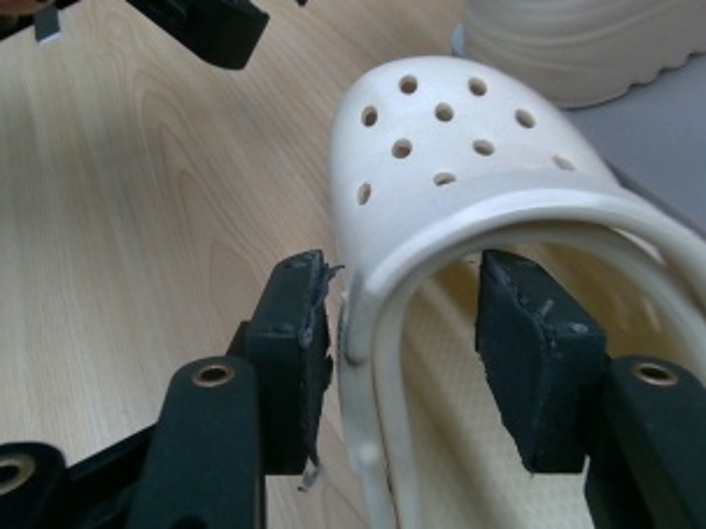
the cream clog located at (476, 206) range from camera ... 0.089m.
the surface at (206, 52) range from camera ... 0.155m.
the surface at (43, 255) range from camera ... 0.276m.
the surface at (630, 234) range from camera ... 0.090m.
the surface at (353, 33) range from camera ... 0.313m.
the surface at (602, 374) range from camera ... 0.073m.
